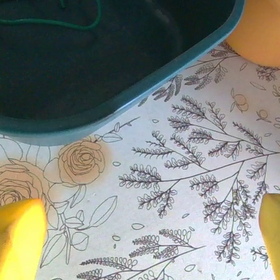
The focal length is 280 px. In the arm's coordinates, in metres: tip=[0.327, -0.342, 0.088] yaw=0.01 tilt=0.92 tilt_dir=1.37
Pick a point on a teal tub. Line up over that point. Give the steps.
Teal tub: at (130, 101)
Going straight down, the gripper lands at: (118, 221)
Gap right in the image: about -0.009 m (measured parallel to the ground, though from here the point appears right of the landing spot)
Gap up in the image: about 0.041 m
Image right, in the arm's axes = (cos(yaw), sin(yaw)) = (cos(0.01), sin(0.01)) = (1.000, 0.010)
Image up, in the arm's axes = (-sin(yaw), cos(yaw)) = (-0.010, 1.000)
Move = gap right * image right + gap up * image up = -0.009 * (1.000, 0.010) + 0.041 * (-0.010, 1.000) = (-0.009, 0.041) m
Target = tip + move = (0.327, -0.342) + (-0.009, 0.041) = (0.318, -0.301) m
Distance to move = sqrt((-0.009)^2 + 0.041^2) = 0.042 m
Lined up to begin with (within 0.02 m)? 0.042 >= 0.02, so no
